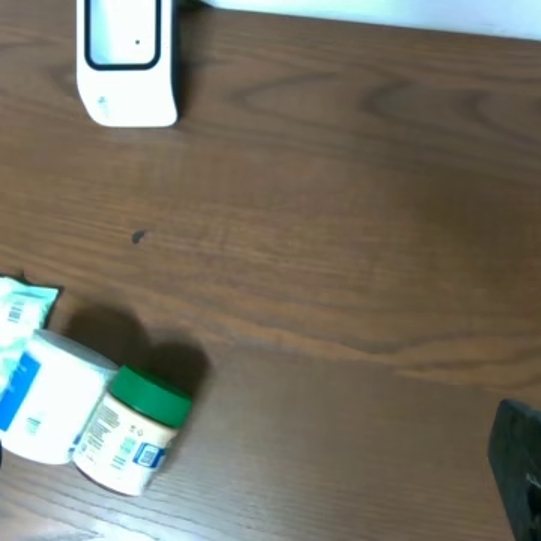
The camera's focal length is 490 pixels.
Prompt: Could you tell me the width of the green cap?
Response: ~2.8 cm

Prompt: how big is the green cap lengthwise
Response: ~6.4 cm

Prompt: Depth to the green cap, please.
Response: ~37.2 cm

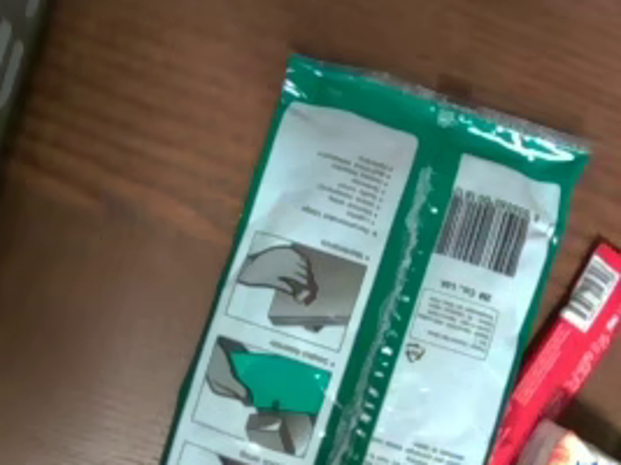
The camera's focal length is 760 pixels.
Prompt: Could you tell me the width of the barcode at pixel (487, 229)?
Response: ~3.4 cm

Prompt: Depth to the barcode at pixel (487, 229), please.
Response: ~32.8 cm

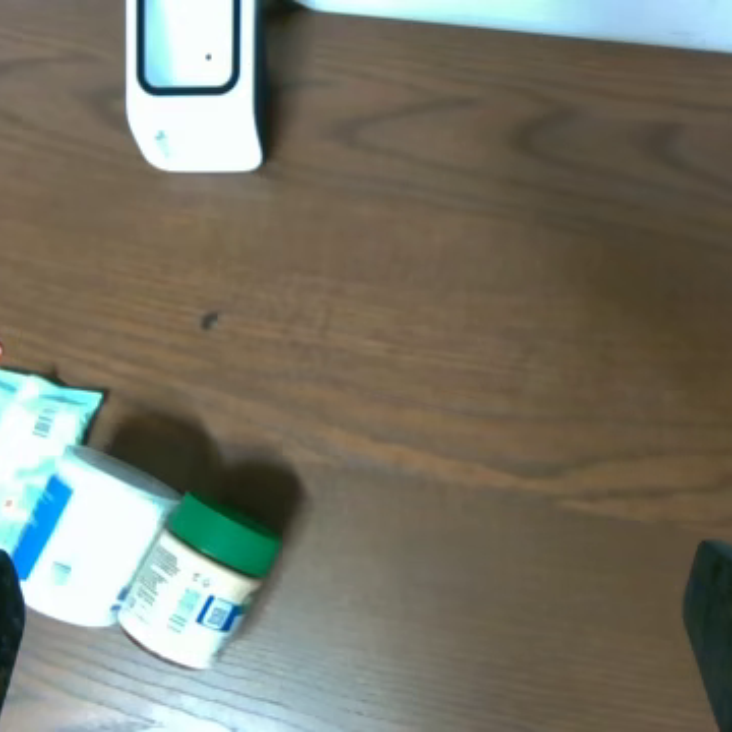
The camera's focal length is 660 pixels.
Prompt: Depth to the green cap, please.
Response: ~37.1 cm

